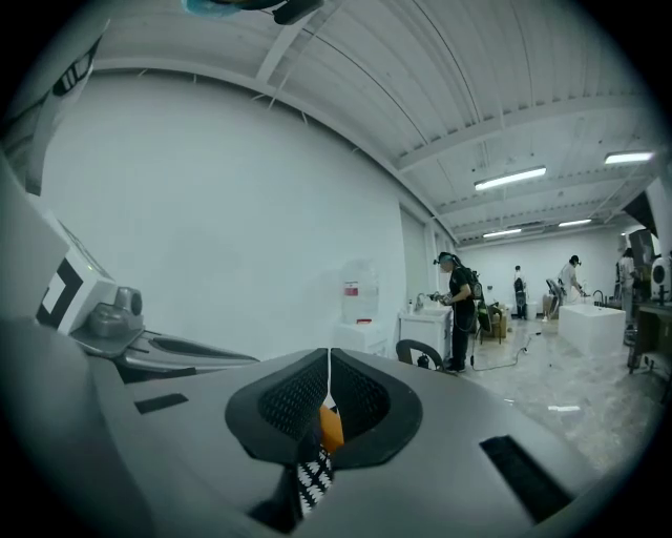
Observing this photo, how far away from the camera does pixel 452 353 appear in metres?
1.691

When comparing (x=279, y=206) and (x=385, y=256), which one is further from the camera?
(x=385, y=256)

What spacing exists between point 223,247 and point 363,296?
0.940 m

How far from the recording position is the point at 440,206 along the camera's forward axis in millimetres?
3159

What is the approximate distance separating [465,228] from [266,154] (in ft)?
17.327

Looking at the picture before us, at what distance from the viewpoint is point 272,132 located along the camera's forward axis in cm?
102.4

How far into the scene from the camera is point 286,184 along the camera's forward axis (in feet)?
3.538

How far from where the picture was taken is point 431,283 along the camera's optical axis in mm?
3192

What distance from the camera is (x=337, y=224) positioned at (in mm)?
1355

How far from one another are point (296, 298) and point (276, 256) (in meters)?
0.309

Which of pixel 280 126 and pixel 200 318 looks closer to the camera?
pixel 200 318

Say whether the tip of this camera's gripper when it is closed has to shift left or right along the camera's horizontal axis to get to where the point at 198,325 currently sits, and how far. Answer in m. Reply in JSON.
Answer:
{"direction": "left", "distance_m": 0.699}

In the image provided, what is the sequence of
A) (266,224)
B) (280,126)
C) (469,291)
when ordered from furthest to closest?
1. (469,291)
2. (280,126)
3. (266,224)

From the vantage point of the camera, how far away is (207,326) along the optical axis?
0.687m

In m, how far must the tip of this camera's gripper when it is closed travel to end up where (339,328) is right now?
1.107

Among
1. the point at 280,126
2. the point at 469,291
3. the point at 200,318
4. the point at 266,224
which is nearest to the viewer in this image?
the point at 200,318

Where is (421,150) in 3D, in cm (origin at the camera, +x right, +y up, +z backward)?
(116.1, 155.2, -165.1)

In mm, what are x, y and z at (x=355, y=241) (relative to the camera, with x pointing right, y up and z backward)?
(206, 257, -1470)

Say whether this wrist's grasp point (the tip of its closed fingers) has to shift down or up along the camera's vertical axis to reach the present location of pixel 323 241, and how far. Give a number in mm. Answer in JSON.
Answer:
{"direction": "up", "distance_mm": 269}

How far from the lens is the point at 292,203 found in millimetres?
1097

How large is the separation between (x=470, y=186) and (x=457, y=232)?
7.093 feet

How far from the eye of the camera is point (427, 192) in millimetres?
2696

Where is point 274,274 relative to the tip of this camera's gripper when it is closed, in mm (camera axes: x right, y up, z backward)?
(-365, 13, -860)

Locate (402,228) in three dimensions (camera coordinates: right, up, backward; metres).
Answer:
(1.201, 0.694, -2.584)

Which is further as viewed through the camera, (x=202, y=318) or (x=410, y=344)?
(x=410, y=344)

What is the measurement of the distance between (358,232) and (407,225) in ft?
5.847

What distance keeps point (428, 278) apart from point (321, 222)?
119.70 inches
